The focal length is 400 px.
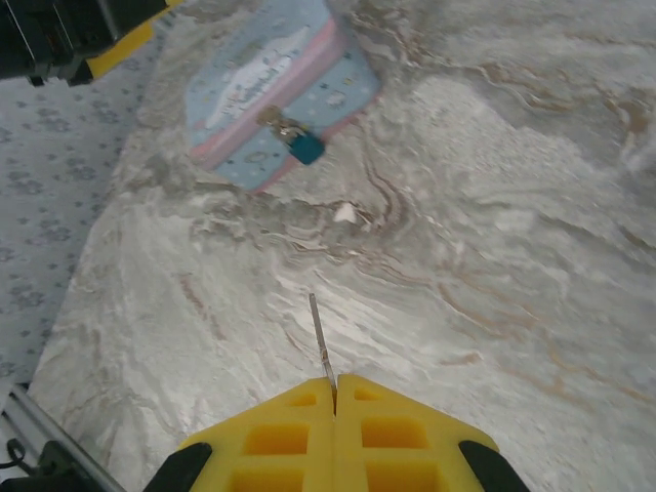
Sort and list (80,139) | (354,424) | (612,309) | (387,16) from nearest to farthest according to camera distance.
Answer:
(354,424) → (612,309) → (387,16) → (80,139)

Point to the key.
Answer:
[320, 333]

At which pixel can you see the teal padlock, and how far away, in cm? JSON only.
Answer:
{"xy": [305, 149], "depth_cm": 36.4}

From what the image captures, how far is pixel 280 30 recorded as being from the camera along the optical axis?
346 mm

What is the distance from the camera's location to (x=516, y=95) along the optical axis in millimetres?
275

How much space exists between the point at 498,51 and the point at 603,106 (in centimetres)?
9.2

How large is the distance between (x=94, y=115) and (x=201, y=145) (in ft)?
1.606

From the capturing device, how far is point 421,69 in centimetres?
33.5

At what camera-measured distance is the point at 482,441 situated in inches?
2.49

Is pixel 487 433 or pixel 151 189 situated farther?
pixel 151 189

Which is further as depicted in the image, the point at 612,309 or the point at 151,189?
the point at 151,189

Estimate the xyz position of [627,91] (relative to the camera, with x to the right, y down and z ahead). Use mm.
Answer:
(175, -91, 232)

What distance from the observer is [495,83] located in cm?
28.8

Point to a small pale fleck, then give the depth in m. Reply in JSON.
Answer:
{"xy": [345, 213], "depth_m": 0.334}

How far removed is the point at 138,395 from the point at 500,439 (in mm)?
369

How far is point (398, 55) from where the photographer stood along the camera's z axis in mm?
357

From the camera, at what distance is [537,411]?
0.683ft

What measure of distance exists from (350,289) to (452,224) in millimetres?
89

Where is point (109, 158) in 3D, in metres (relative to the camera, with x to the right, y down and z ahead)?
(-0.410, -0.164, 0.740)

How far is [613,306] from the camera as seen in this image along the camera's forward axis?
8.00 inches
